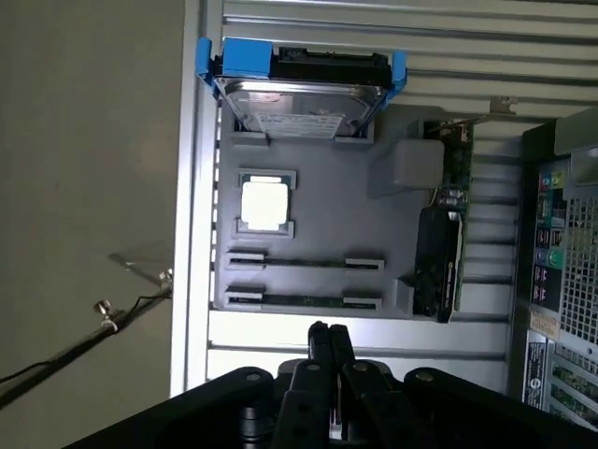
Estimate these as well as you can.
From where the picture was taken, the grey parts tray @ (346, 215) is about 35.2 centimetres away.
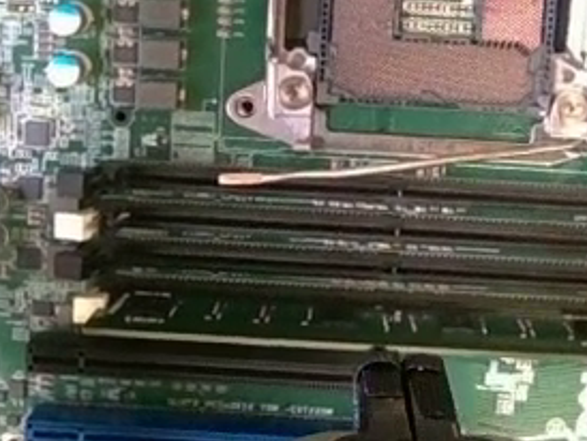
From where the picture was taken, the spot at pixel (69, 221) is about 20.5 centimetres away.
